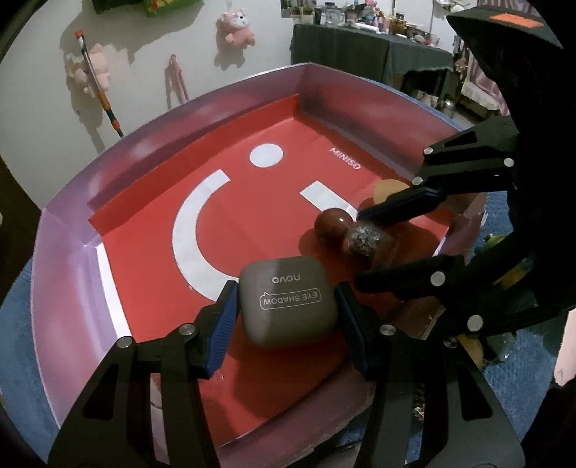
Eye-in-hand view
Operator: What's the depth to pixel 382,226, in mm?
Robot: 135 mm.
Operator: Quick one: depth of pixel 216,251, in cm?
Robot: 15.4 cm.
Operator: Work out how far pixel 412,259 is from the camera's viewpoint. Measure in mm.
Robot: 140 mm.
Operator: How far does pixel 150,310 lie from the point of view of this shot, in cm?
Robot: 12.9 cm.
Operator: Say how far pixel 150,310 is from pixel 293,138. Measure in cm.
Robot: 20.3 cm.
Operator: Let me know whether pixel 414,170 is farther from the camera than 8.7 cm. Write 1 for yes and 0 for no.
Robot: 1
